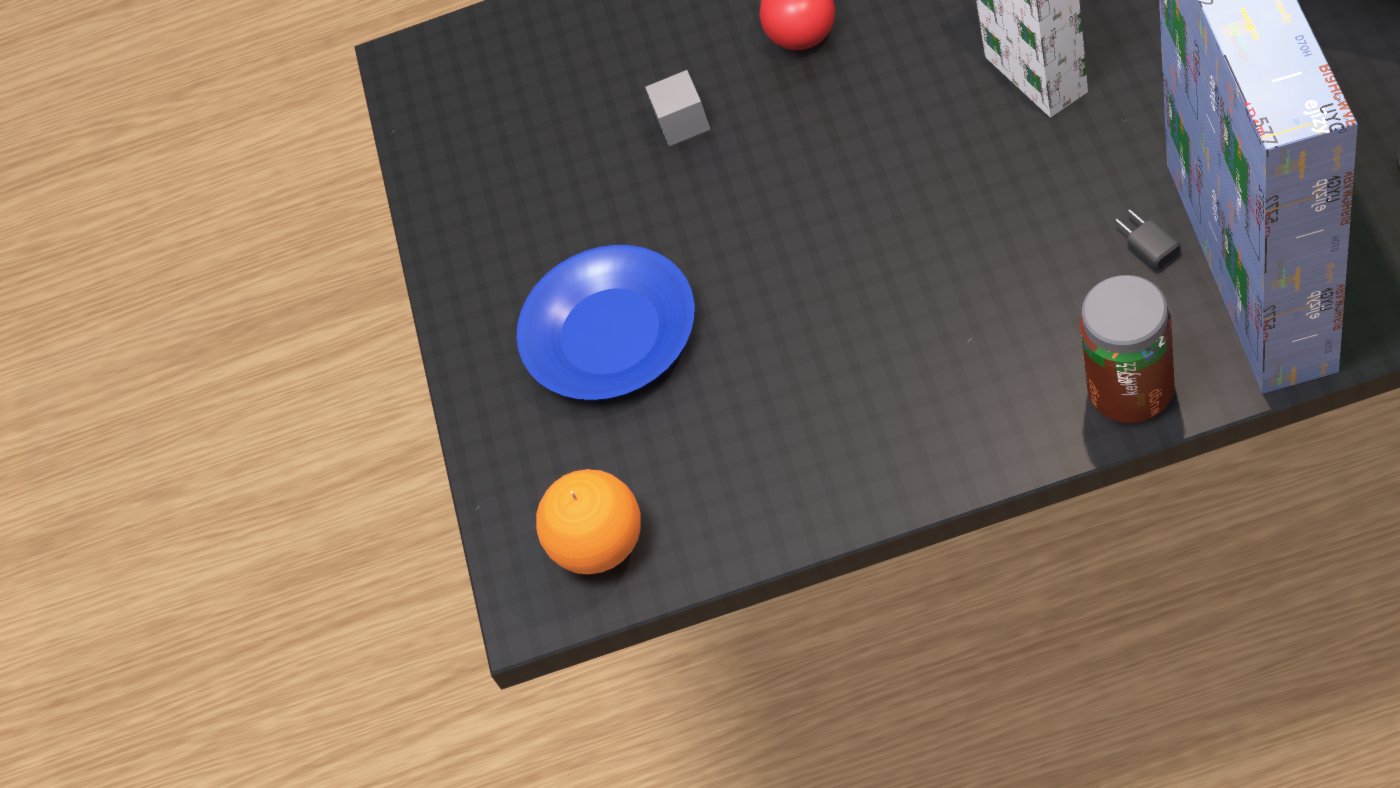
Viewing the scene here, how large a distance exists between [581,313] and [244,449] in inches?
46.33

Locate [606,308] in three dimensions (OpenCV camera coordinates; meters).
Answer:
(-0.075, -0.069, 1.667)

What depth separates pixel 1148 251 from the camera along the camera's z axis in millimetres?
1571

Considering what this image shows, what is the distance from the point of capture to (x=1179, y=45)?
1.438m

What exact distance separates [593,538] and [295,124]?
1.668 m

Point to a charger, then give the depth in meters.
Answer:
(1151, 241), 1.574 meters

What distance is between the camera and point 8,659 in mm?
2636

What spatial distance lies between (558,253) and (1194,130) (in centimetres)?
52.9

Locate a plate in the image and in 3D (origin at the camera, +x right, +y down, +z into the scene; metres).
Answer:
(605, 322), at (-0.075, -0.057, 1.660)

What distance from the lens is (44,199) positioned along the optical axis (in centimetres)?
303.8

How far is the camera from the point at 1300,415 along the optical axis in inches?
59.51

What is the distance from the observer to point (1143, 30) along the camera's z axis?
5.574 ft

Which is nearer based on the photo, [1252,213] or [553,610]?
[1252,213]

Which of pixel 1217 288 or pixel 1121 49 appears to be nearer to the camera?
pixel 1217 288

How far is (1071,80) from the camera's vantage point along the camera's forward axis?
165.4 cm

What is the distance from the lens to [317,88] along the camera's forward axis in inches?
119.42

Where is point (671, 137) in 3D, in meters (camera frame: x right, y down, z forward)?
(-0.024, -0.214, 1.737)

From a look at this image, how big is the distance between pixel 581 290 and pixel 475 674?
3.020 ft

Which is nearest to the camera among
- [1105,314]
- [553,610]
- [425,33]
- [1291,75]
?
[1291,75]
